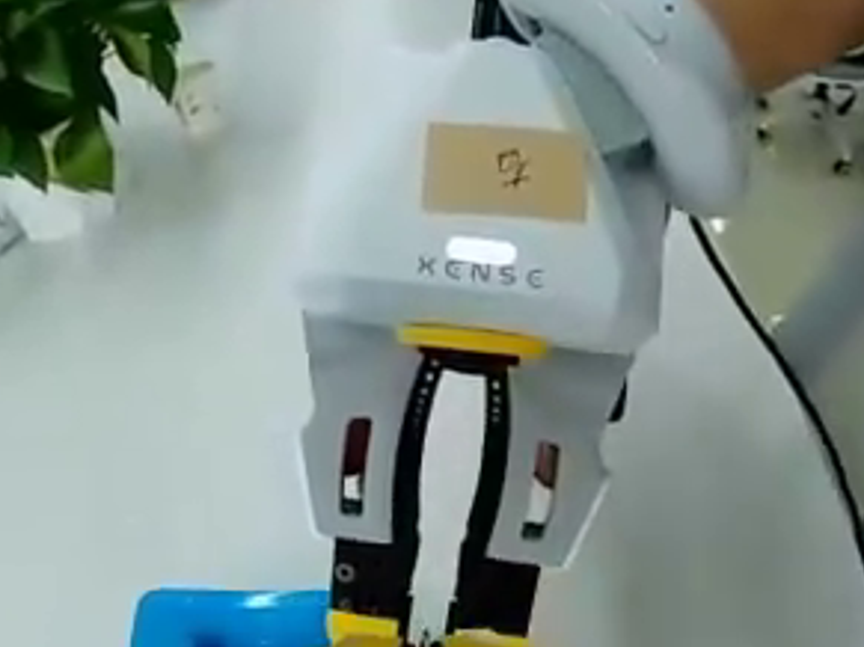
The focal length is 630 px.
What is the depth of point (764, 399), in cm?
35.4
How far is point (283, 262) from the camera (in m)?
0.505
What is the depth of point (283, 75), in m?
0.824
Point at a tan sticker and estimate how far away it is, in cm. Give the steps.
Pixel: (527, 173)
Endpoints: (427, 166), (587, 178)
Apparent size = √((587 - 427)² + (178 - 166)²) = 160 px
Physical size ≈ 2.5 cm
Depth = focal length × physical size / apparent size = 630 × 2.5 / 160 = 9.8 cm
